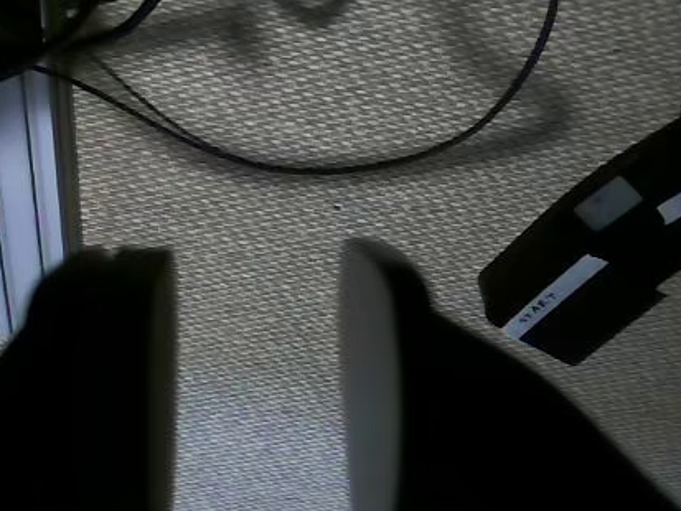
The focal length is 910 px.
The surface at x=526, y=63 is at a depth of 25.1 inches.
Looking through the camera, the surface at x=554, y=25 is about 24.6 inches away.
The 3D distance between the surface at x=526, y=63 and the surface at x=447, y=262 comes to 6.4 inches.
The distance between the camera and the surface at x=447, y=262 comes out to 28.2 inches.
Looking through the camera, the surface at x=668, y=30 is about 24.9 inches away.
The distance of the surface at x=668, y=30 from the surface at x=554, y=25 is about 2.9 inches.
